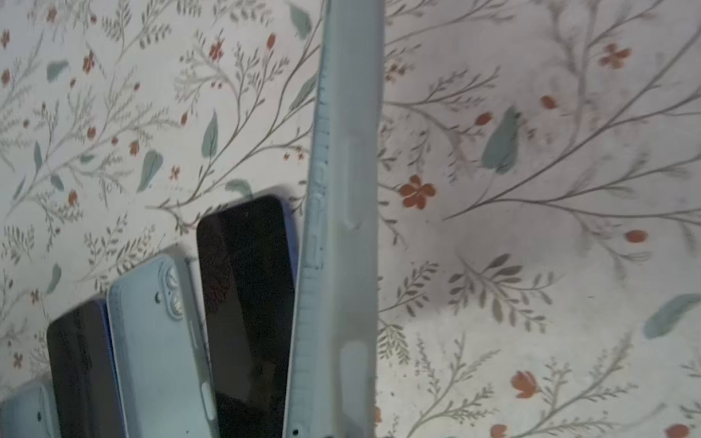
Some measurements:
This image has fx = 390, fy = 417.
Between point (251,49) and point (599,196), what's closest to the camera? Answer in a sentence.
The closer one is point (599,196).
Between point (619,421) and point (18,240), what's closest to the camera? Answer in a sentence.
The closer one is point (619,421).
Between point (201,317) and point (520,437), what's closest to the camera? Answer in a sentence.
The closer one is point (520,437).
